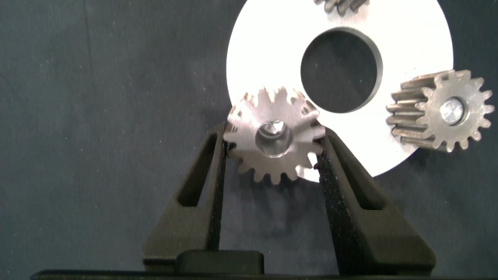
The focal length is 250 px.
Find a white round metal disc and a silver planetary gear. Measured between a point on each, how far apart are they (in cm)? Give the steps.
White round metal disc: pixel (401, 26), depth ≈ 14.8 cm
Silver planetary gear: pixel (440, 109), depth ≈ 12.8 cm
Difference in the image plane ≈ 5.2 cm
Depth difference = 14.8 − 12.8 = 2.0 cm
Straight-line distance = √(difference in the image plane² + depth difference²) = √(5.2² + 2.0²) = 5.6 cm
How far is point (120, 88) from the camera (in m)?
0.151
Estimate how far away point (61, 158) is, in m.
0.154
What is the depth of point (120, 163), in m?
0.156
